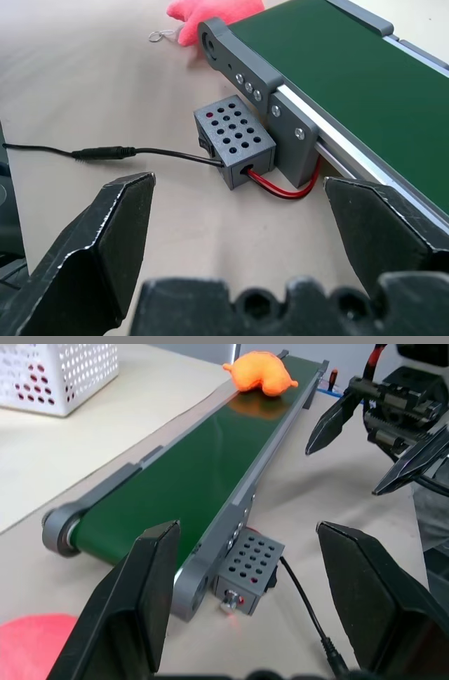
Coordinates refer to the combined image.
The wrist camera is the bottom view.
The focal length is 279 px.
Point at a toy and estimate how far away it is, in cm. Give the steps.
Pixel: (261, 373)
Edge pixels: (235, 387), (283, 364)
Size in the image = sqrt((283 - 235)^2 + (387 - 364)^2) = 53 px
Actual size ≈ 7.9 cm
Distance from the camera = focal length * actual size / size in the image = 279 * 7.9 / 53 = 41.6 cm
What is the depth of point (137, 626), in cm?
6.1
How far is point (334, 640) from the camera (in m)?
0.218
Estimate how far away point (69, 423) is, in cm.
41.1
